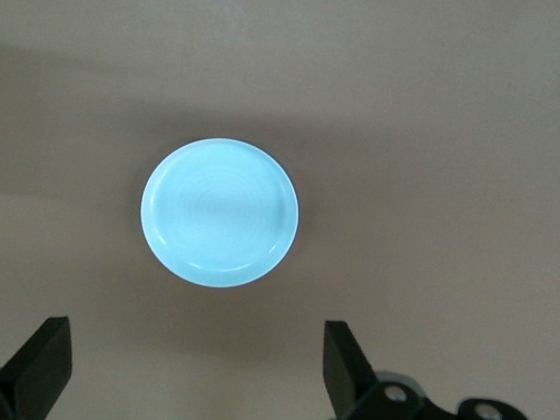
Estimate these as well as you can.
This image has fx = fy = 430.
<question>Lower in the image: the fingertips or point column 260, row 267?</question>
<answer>The fingertips.</answer>
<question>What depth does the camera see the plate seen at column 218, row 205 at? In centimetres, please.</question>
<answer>51.3 cm.</answer>
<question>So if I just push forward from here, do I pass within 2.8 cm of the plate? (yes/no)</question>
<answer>Yes.</answer>
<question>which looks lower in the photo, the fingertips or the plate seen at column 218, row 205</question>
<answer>The fingertips.</answer>
